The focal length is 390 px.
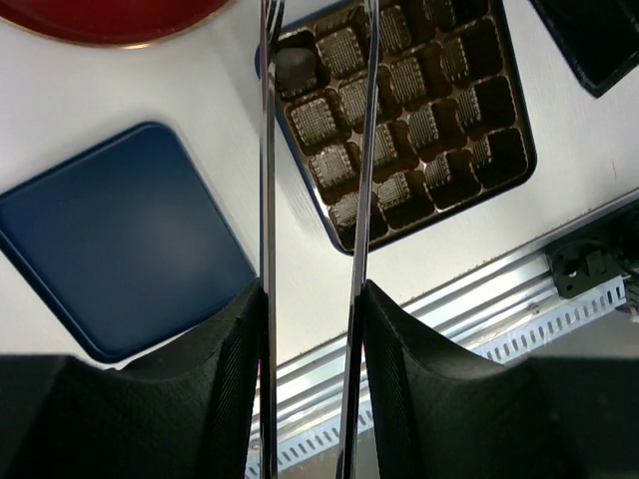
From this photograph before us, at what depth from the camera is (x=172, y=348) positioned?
0.273 feet

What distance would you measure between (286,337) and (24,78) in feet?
1.061

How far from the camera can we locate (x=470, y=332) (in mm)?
436

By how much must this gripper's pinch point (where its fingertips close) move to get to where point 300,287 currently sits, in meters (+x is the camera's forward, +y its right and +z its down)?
(0.246, -0.017, 0.028)

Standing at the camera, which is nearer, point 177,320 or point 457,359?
point 457,359

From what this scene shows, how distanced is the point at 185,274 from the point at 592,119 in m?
0.421

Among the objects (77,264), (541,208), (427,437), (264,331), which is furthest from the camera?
(541,208)

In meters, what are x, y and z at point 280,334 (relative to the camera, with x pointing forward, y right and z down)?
(0.410, -0.042, 0.097)

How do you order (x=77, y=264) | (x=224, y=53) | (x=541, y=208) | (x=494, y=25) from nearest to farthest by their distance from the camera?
(x=494, y=25)
(x=224, y=53)
(x=77, y=264)
(x=541, y=208)

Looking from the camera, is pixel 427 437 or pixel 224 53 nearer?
pixel 427 437

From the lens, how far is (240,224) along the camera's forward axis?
0.368 metres

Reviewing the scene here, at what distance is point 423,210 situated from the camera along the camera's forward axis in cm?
33.9

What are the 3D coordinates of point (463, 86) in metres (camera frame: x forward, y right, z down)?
(0.310, 0.114, -0.124)

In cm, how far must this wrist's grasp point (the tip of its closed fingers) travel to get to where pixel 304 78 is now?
22.0

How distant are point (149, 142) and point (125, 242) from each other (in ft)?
0.318

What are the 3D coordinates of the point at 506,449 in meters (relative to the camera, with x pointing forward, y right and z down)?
(0.040, 0.019, 0.021)

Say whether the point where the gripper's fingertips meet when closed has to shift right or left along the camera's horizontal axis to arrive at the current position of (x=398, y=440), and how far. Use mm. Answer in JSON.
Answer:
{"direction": "right", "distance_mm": 19}

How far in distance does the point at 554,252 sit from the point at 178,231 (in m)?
0.378

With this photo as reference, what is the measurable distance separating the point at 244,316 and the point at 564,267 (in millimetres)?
416

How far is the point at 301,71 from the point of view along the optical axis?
309mm

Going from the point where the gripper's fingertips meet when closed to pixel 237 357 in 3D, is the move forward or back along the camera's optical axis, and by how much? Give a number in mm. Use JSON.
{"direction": "back", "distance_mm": 60}

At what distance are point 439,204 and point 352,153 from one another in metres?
0.087

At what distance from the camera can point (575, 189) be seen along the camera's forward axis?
1.302 ft

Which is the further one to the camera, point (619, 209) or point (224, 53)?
point (619, 209)

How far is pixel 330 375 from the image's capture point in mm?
433

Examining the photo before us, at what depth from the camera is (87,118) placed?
0.324 metres

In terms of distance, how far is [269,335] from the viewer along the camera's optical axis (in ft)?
0.447
